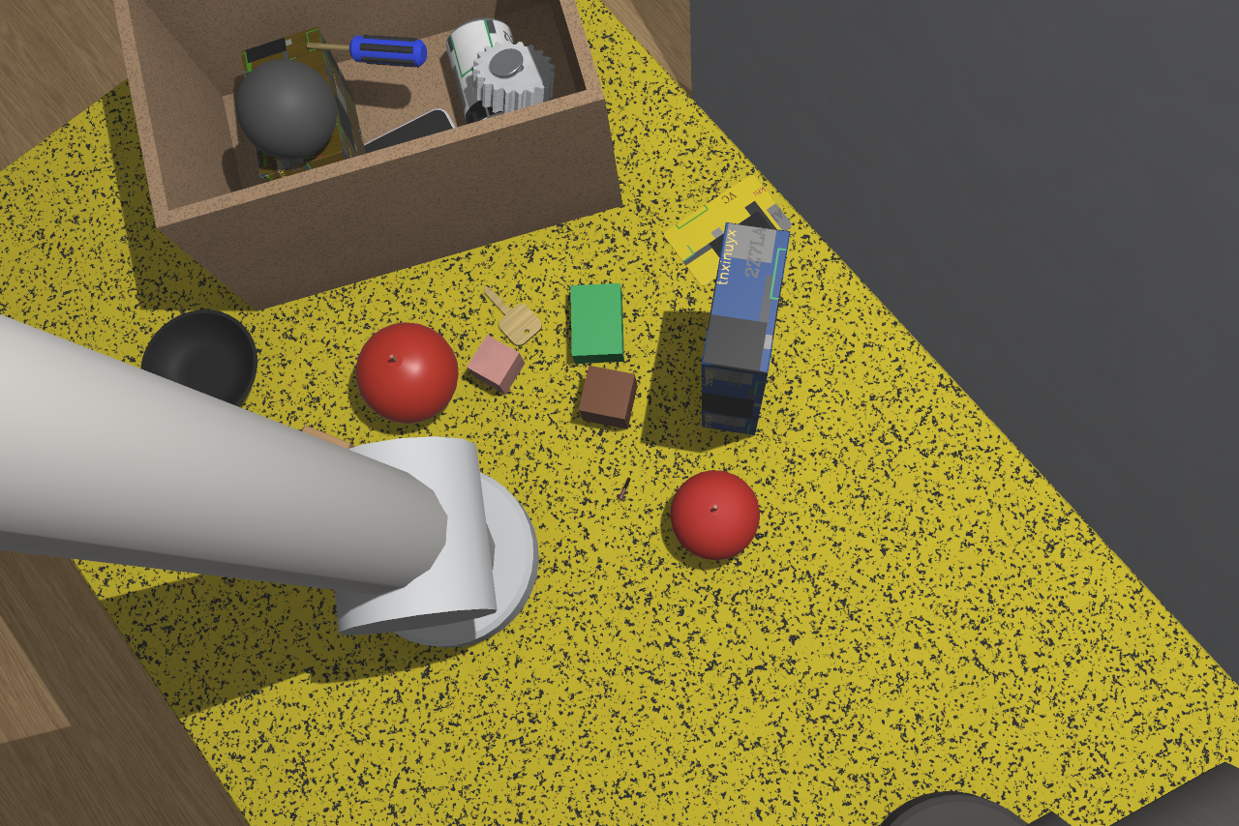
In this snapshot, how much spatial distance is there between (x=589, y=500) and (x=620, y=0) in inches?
49.04

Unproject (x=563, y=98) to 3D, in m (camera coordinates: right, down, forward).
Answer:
(-0.036, -0.203, 0.735)

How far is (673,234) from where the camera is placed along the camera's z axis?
889mm

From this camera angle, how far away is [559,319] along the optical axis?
0.880 metres

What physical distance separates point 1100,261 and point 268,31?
30.80 inches

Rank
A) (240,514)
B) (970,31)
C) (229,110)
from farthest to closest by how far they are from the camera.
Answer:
(970,31)
(229,110)
(240,514)

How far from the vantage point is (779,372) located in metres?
0.858

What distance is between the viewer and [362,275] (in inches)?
35.00

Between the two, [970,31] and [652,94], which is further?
[970,31]

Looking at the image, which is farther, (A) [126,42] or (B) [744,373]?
(A) [126,42]

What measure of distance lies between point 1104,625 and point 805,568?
0.689ft

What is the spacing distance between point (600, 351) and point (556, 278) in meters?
0.079

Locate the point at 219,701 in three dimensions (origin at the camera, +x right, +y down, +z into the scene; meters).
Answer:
(-0.291, 0.210, 0.832)

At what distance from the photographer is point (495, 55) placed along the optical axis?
2.754 ft

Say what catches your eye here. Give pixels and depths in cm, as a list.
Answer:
- block (597, 323): 85.4 cm
- gear (514, 85): 83.0 cm

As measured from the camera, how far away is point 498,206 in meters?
0.840

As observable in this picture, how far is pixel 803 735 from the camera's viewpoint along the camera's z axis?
798mm

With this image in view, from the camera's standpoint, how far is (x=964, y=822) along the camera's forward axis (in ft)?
2.443
